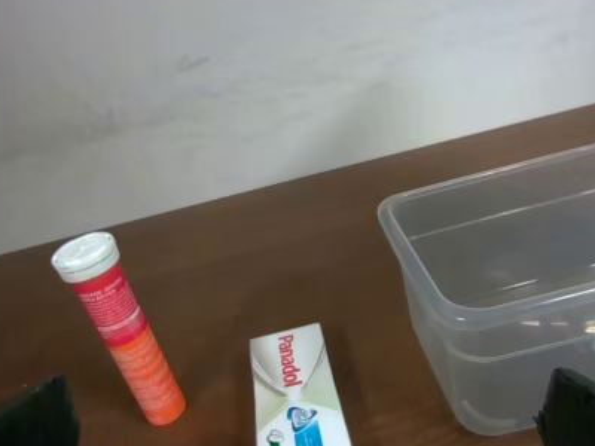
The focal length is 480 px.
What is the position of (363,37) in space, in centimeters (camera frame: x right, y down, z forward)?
(7.8, -21.8, 56.7)

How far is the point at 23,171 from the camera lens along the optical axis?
1.938 feet

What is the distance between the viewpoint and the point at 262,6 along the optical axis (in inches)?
21.26

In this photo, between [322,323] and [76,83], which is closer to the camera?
[322,323]

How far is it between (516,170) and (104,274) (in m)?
0.259

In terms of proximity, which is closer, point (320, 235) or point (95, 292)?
point (95, 292)

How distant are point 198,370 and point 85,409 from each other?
0.277ft

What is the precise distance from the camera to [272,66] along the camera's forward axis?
570 millimetres

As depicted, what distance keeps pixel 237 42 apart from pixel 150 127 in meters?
0.144

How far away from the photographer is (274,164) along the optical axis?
0.625m

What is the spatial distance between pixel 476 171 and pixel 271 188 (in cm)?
25.2

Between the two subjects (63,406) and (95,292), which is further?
(95,292)

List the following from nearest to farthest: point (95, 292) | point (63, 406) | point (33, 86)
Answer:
point (63, 406), point (95, 292), point (33, 86)

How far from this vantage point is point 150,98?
570 mm

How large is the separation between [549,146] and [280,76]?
0.329 m

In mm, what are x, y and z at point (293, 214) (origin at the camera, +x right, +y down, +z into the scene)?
(-4, -9, 549)

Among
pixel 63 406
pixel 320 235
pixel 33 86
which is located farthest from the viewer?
pixel 33 86

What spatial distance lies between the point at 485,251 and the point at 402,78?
0.326m

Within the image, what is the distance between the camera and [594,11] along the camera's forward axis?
584mm

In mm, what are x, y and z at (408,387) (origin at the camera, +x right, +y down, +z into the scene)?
(71, 104, 304)

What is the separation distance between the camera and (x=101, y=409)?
34.8 cm

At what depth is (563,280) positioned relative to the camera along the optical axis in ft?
1.159

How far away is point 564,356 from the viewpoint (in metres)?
0.226
